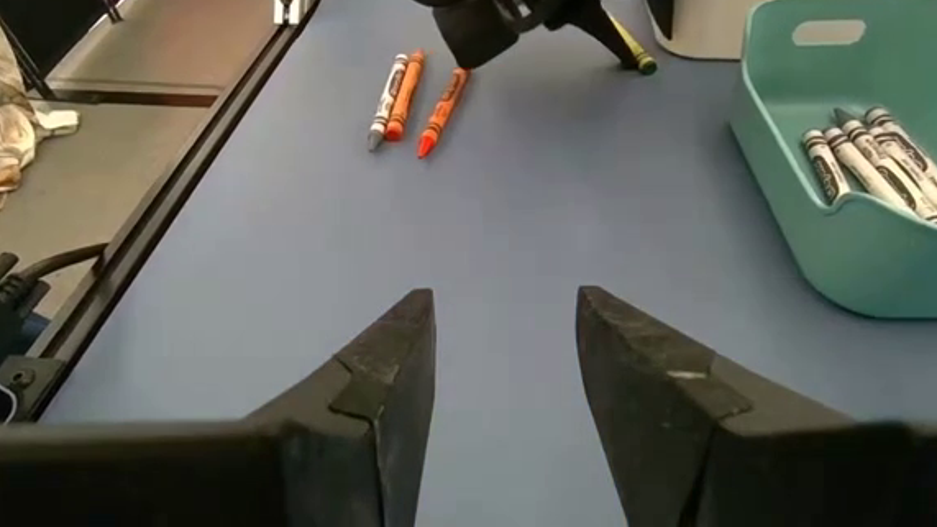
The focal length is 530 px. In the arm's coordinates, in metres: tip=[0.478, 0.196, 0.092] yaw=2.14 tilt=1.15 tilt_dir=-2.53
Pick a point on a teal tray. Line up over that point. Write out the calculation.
Teal tray: pixel (891, 265)
Where the gripper would land: (506, 483)
Error right in the image ≈ 0.131 m
Error up in the image ≈ 0.052 m
Image right, in the arm's axes = (cos(yaw), sin(yaw)) = (cos(2.14), sin(2.14)) = (-0.539, 0.842)
Image up, in the arm's axes = (-sin(yaw), cos(yaw)) = (-0.842, -0.539)
Move = error right × image right + error up × image up = 0.131 × (-0.539, 0.842) + 0.052 × (-0.842, -0.539) = (-0.114, 0.082) m
Goal = tip + move = (0.478, 0.196) + (-0.114, 0.082) = (0.364, 0.278) m
Length of the move = √((-0.114)² + 0.082²) = 0.140 m
Lined up before the move (within 0.02 m)? 0.140 ≥ 0.02, so no
